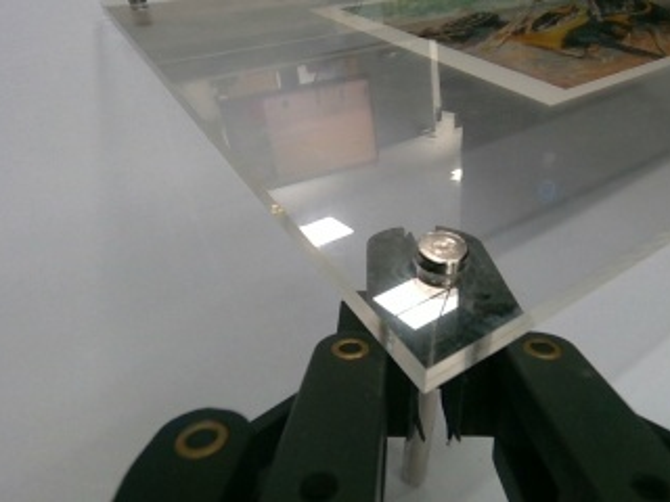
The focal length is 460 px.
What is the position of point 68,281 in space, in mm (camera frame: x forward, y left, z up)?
(136, 76, -9)

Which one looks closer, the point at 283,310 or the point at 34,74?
the point at 283,310

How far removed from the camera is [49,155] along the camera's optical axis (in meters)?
0.17

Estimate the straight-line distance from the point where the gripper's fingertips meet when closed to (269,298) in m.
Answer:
0.04

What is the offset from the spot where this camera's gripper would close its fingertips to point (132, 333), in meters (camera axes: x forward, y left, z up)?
(0.014, 0.073, -0.015)

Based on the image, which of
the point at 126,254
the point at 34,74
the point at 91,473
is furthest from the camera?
the point at 34,74

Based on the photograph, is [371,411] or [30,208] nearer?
[371,411]

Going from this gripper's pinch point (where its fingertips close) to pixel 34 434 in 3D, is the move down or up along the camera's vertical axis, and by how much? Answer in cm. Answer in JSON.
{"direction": "down", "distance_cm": 3.5}

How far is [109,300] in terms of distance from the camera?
133mm

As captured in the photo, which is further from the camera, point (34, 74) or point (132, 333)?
point (34, 74)

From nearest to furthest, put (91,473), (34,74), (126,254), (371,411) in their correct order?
(371,411)
(91,473)
(126,254)
(34,74)

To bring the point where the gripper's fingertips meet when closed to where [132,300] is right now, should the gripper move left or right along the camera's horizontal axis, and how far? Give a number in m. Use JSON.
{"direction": "left", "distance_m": 0.076}

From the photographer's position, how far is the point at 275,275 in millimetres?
141

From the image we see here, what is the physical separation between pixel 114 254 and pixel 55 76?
105 mm

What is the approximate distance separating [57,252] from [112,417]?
0.06 metres

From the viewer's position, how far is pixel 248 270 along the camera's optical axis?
0.14 metres

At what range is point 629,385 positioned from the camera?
4.84 inches

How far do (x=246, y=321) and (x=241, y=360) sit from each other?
0.48 inches

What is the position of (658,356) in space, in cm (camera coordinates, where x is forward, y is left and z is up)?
(12.9, -9.8, -3.2)

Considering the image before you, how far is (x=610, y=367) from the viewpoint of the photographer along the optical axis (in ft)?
0.41

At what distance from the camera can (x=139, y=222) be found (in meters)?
0.15

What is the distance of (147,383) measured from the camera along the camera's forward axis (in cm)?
11.8

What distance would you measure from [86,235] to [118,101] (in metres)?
0.07

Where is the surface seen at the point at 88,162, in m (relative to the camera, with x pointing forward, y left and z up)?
(0.167, 0.086, 0.031)

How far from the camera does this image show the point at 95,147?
172mm

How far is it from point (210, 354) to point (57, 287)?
0.163 ft
